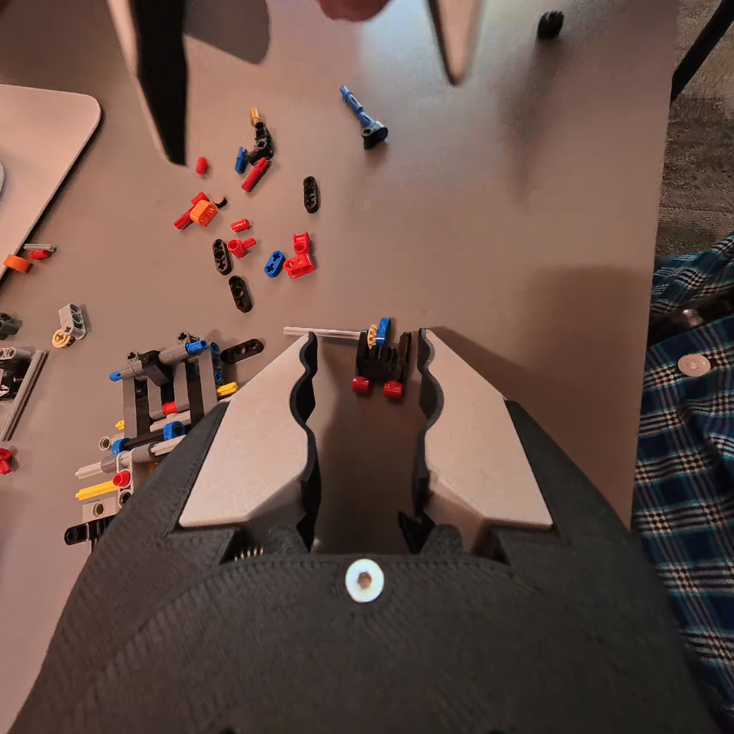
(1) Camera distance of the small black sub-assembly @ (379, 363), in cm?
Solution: Roughly 14.5 cm from the viewpoint.
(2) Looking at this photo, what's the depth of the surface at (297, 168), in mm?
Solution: Close to 195 mm.
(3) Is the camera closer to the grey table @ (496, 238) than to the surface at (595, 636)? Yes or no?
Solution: No.
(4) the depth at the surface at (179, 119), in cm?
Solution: The surface at (179, 119) sits about 9.7 cm away.
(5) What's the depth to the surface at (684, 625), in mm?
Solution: Estimated at 119 mm.
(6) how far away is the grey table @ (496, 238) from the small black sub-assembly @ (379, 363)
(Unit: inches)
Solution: roughly 3.6 in
